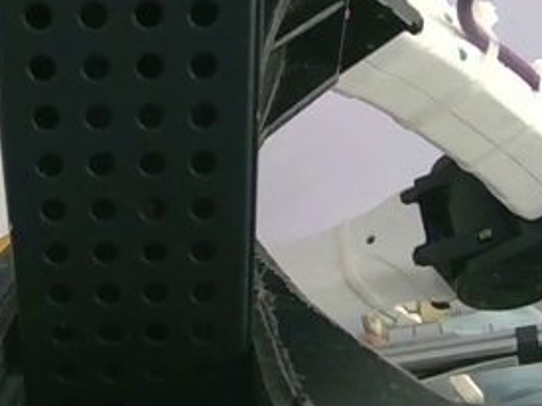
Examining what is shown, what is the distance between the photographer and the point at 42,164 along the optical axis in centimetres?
8.4

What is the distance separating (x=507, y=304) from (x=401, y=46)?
22.8 cm

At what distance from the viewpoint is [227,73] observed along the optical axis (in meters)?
0.08

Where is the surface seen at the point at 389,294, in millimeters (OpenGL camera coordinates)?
(75, -59, -577)

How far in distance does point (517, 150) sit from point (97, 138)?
40.4cm

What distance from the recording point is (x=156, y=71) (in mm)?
81

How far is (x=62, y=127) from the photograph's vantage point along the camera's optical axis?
8.1 centimetres

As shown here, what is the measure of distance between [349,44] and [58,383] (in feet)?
1.02

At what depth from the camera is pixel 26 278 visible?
0.287ft

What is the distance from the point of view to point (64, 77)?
7.9 centimetres

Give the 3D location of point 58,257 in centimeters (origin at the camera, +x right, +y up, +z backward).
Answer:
(-2.3, -0.6, -8.9)

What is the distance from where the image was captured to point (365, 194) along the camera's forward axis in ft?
3.09

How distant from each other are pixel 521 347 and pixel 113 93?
95.5cm

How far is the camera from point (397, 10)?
14.49 inches

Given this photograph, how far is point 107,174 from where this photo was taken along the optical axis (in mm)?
85

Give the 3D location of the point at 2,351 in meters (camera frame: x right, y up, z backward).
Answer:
(-0.028, -0.015, -0.086)
